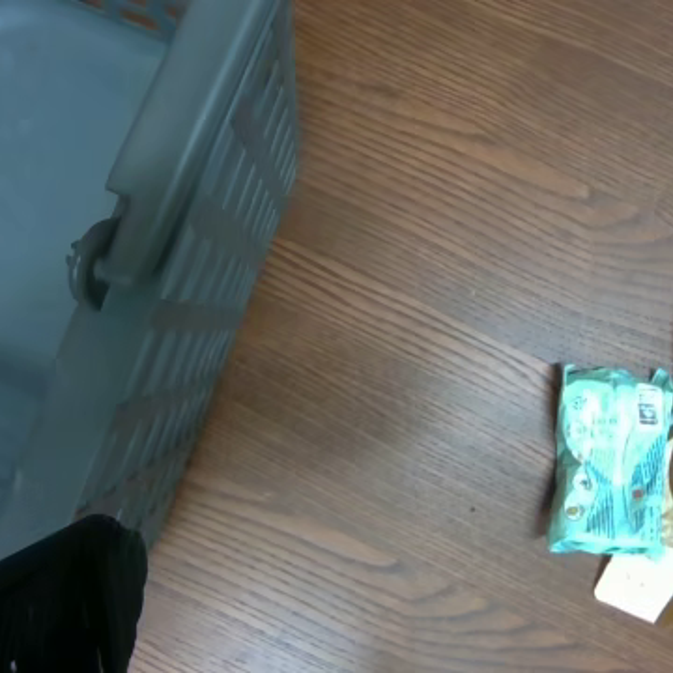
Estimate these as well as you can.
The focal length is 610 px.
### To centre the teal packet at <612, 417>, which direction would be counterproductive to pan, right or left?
Left.

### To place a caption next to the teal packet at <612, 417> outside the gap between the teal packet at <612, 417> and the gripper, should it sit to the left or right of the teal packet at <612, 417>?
Right.

